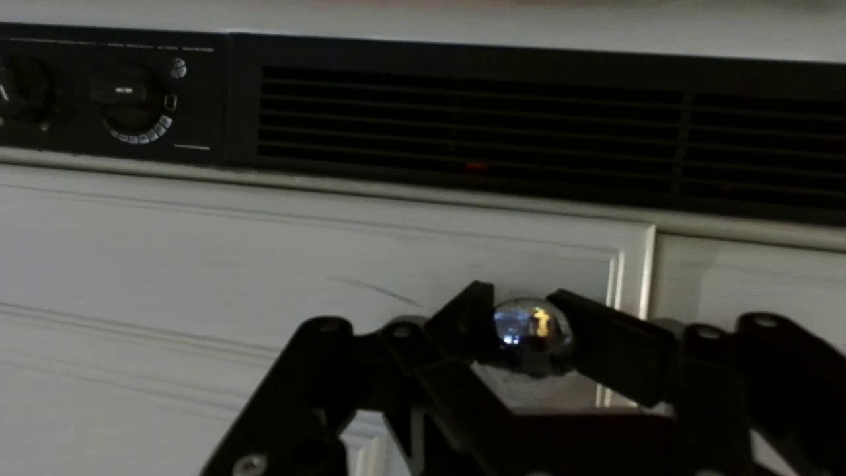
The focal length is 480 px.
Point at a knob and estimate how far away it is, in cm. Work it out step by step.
Position in the image: (24, 80)
Endpoints: (25, 56), (25, 121)
Span in pixels = 121 - 56 = 65 px
True span ≈ 2.6 cm
Depth = focal length · true span / span in pixels = 480 · 2.6 / 65 = 19.2 cm
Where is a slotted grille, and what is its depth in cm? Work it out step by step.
Position in the image: (656, 143)
Endpoints: (551, 189), (557, 84)
Span in pixels = √((557 - 551)² + (189 - 84)²) = 105 px
True span ≈ 3.6 cm
Depth = focal length · true span / span in pixels = 480 · 3.6 / 105 = 16.5 cm
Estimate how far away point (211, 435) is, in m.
0.195
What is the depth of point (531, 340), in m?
0.150
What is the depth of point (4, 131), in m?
0.206
